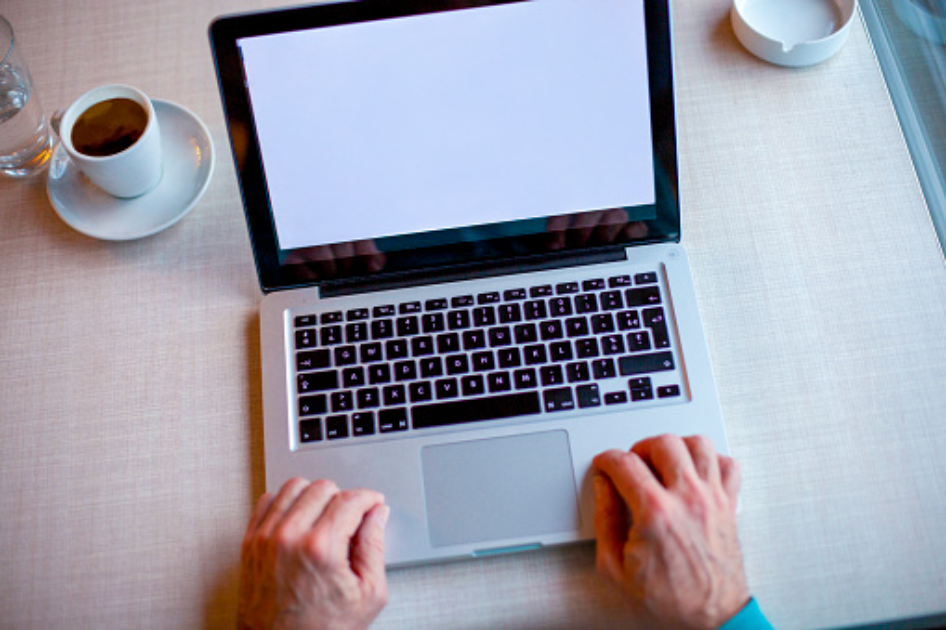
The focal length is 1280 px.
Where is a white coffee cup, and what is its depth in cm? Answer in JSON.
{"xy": [114, 151], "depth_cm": 95.5}
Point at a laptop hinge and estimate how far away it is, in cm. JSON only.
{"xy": [473, 272], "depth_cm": 95.5}
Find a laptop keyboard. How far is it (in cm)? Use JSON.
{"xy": [482, 357], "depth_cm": 92.3}
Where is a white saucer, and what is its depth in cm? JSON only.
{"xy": [149, 205], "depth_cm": 99.4}
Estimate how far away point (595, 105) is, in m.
0.903
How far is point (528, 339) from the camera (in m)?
0.927
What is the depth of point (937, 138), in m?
0.998
